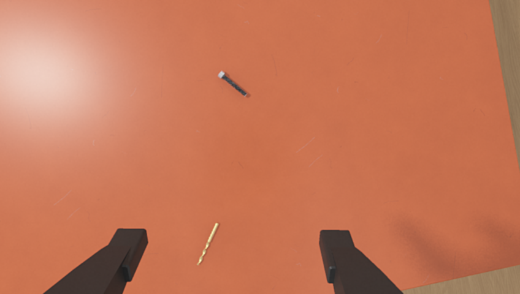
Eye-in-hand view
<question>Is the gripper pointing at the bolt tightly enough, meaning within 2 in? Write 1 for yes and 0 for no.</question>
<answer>1</answer>
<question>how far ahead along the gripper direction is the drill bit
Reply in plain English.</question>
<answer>Counting only the direction the gripper points, the drill bit is ahead of the jaw tips by 7.7 in.</answer>
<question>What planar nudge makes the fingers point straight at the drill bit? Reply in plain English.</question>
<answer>Aiming the tool tip at the drill bit without moving forward requires 1.8 in left and 6.5 in down.</answer>
